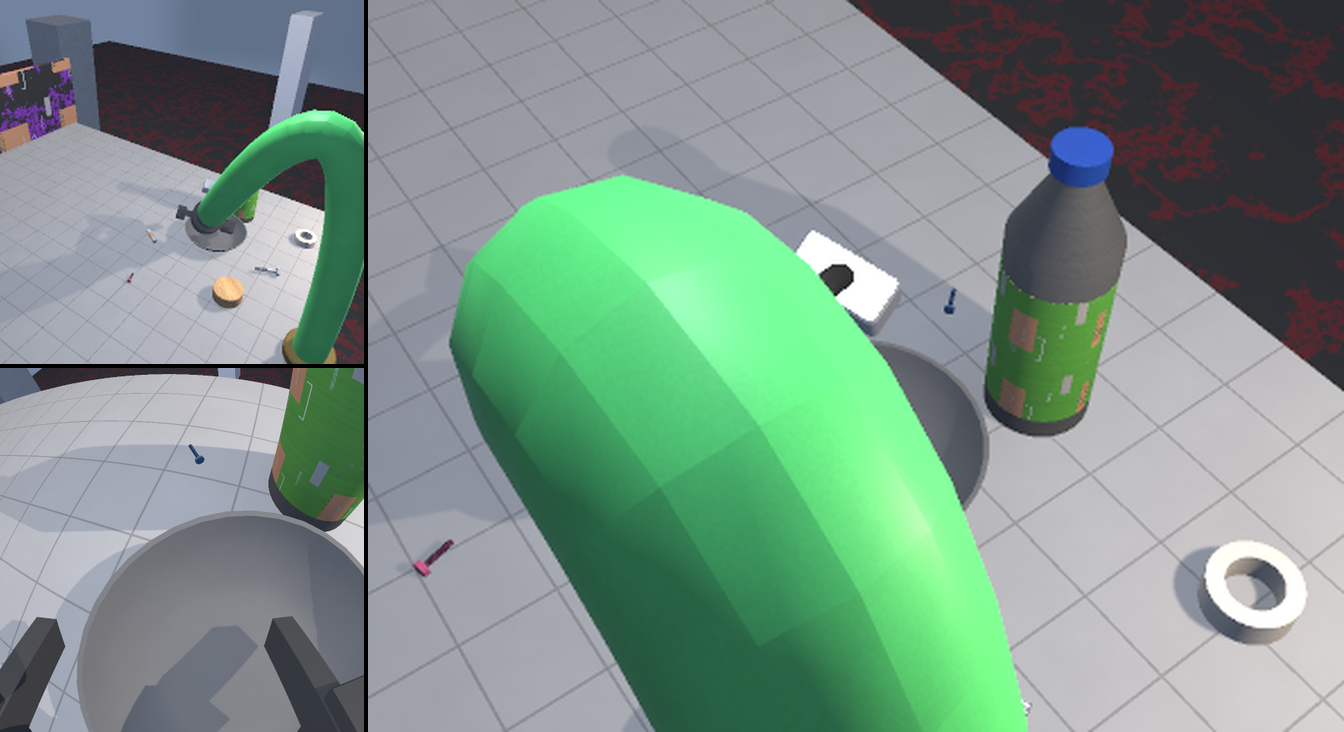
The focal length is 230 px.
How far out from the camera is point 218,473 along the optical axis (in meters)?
0.157

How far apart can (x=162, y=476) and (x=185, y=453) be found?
29 mm

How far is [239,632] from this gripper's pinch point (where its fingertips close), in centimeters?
4.3

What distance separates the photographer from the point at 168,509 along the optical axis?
0.149 metres

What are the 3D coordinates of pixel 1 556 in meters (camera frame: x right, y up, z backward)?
(-0.158, -0.006, -0.155)

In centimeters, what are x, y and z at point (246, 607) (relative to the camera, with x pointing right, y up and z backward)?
(3.5, -3.1, -11.6)

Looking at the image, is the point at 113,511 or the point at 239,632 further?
the point at 113,511

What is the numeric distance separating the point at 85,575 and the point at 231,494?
111 mm

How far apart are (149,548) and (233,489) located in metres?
0.079

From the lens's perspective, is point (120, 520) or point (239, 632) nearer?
point (239, 632)

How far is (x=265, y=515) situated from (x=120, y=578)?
0.246 ft

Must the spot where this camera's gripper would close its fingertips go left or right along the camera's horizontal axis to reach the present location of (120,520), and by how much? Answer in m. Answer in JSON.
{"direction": "left", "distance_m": 0.035}

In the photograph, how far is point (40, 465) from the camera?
0.192 meters

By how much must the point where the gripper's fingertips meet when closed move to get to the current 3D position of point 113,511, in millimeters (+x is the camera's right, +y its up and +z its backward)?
(-41, 65, -63)

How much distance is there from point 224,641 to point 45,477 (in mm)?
207

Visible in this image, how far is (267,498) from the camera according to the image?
144mm

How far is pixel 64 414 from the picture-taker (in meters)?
0.228

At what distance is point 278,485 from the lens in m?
0.127

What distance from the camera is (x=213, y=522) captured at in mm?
107

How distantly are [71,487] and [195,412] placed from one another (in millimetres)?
134

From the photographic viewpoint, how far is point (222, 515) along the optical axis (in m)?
0.106

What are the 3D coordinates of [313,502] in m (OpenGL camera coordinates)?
(0.072, 0.026, -0.108)

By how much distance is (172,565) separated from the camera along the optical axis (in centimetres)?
11.3
